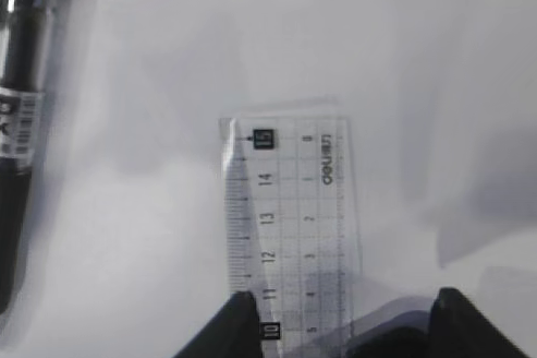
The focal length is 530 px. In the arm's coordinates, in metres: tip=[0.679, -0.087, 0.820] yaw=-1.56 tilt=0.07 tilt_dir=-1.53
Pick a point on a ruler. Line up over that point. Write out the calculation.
Ruler: pixel (288, 247)
Going straight down, the gripper lands at: (334, 250)
Offset right in the image ≈ -0.012 m
Offset up in the image ≈ 0.001 m
Image right, in the arm's axes = (cos(yaw), sin(yaw)) = (cos(-1.56), sin(-1.56)) = (0.011, -1.000)
Image up, in the arm's axes = (-sin(yaw), cos(yaw)) = (1.000, 0.011)
Move = offset right * image right + offset up * image up = -0.012 * (0.011, -1.000) + 0.001 * (1.000, 0.011) = (0.001, 0.012) m
Target = tip + move = (0.679, -0.087) + (0.001, 0.012) = (0.680, -0.075) m
Distance to move = sqrt(0.001^2 + 0.012^2) = 0.012 m
Lined up before the move (within 0.02 m)? 0.012 < 0.02, so yes
